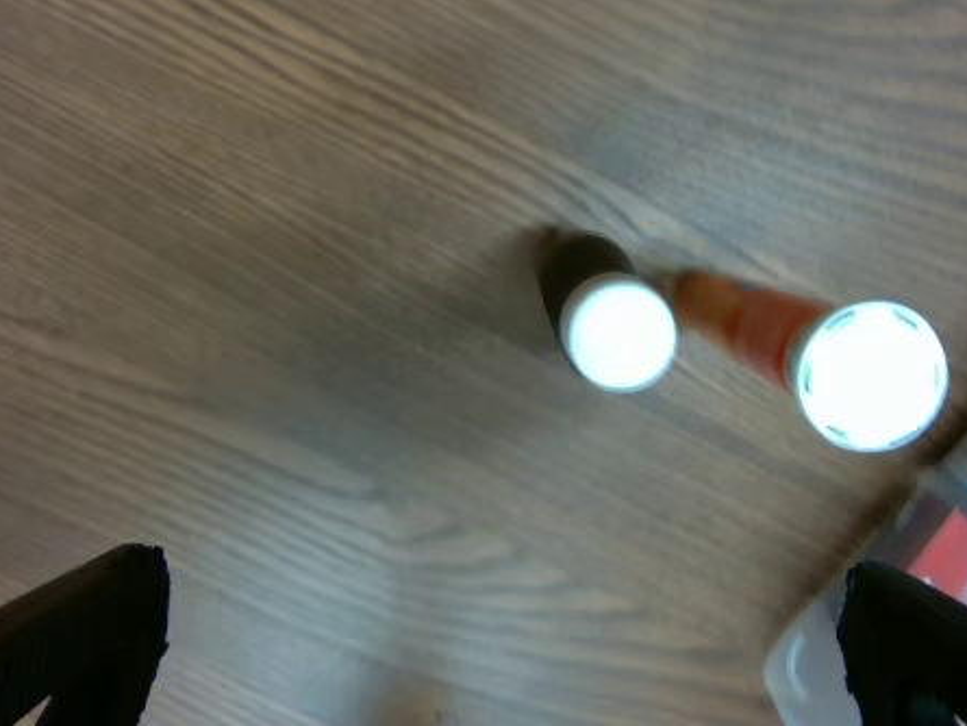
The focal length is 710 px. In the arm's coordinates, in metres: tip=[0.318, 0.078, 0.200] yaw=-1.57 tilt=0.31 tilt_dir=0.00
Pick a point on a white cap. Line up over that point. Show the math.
White cap: at (870, 377)
Going straight down, the gripper lands at: (499, 342)
Error right in the picture ≈ 0.086 m
Error up in the picture ≈ 0.015 m, ignoring height (the point only appears below the landing spot because of the viewpoint)
Picture right, in the arm's axes = (cos(yaw), sin(yaw)) = (cos(-1.57), sin(-1.57)) = (0.001, -1.000)
Picture up, in the arm's axes = (-sin(yaw), cos(yaw)) = (1.000, 0.001)
Move = error right * picture right + error up * picture up = 0.086 * (0.001, -1.000) + 0.015 * (1.000, 0.001) = (0.015, -0.086) m
New position = tip + move = (0.318, 0.078) + (0.015, -0.086) = (0.333, -0.008) m
Length of the move = sqrt(0.015^2 + (-0.086)^2) = 0.087 m
Already lined up (within 0.02 m)? 0.087 >= 0.02, so no
